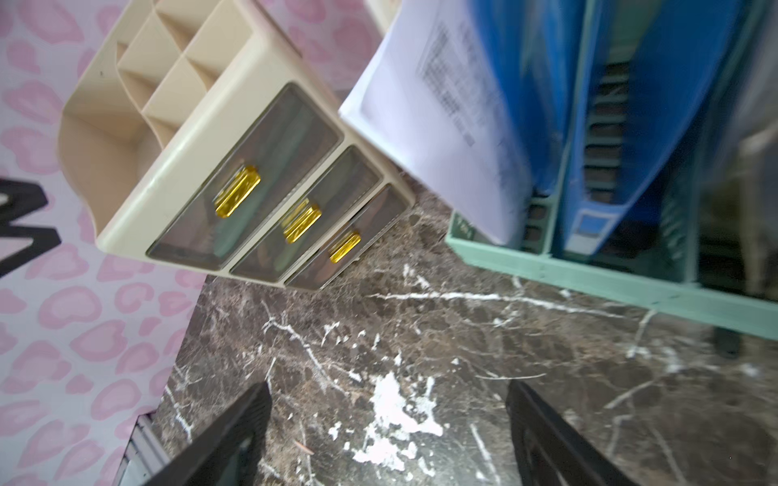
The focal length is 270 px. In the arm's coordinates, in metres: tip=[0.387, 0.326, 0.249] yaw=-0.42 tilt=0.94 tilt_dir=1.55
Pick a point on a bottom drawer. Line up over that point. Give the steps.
Bottom drawer: at (379, 213)
Going straight down, the gripper lands at: (492, 372)
Offset right in the image ≈ -0.104 m
Offset up in the image ≈ 0.172 m
Image right, in the arm's axes = (cos(yaw), sin(yaw)) = (cos(-0.42), sin(-0.42)) = (0.913, -0.408)
Image up, in the arm's axes = (-sin(yaw), cos(yaw)) = (0.408, 0.913)
Move = offset right × image right + offset up × image up = -0.104 × (0.913, -0.408) + 0.172 × (0.408, 0.913) = (-0.025, 0.199) m
Goal = tip + move = (0.387, 0.326) + (-0.025, 0.199) = (0.362, 0.525) m
Distance to move = √((-0.025)² + 0.199²) = 0.201 m
Lined up before moving (within 0.02 m)? 0.201 ≥ 0.02, so no
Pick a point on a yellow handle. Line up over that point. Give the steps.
Yellow handle: at (298, 227)
Going straight down, the gripper lands at: (492, 372)
Offset right in the image ≈ -0.152 m
Offset up in the image ≈ 0.129 m
Image right, in the arm's axes = (cos(yaw), sin(yaw)) = (cos(-0.42), sin(-0.42)) = (0.913, -0.408)
Image up, in the arm's axes = (-sin(yaw), cos(yaw)) = (0.408, 0.913)
Move = offset right × image right + offset up × image up = -0.152 × (0.913, -0.408) + 0.129 × (0.408, 0.913) = (-0.086, 0.180) m
Goal = tip + move = (0.387, 0.326) + (-0.086, 0.180) = (0.301, 0.506) m
Distance to move = √((-0.086)² + 0.180²) = 0.199 m
Lined up before moving (within 0.02 m)? 0.199 ≥ 0.02, so no
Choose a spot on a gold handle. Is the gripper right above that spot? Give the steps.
Gold handle: at (244, 181)
Going straight down, the gripper lands at: (492, 372)
Offset right in the image ≈ -0.133 m
Offset up in the image ≈ 0.132 m
Image right, in the arm's axes = (cos(yaw), sin(yaw)) = (cos(-0.42), sin(-0.42)) = (0.913, -0.408)
Image up, in the arm's axes = (-sin(yaw), cos(yaw)) = (0.408, 0.913)
Move = offset right × image right + offset up × image up = -0.133 × (0.913, -0.408) + 0.132 × (0.408, 0.913) = (-0.068, 0.175) m
Goal = tip + move = (0.387, 0.326) + (-0.068, 0.175) = (0.319, 0.501) m
Distance to move = √((-0.068)² + 0.175²) = 0.188 m
Lined up (within 0.02 m)? 0.188 ≥ 0.02, so no
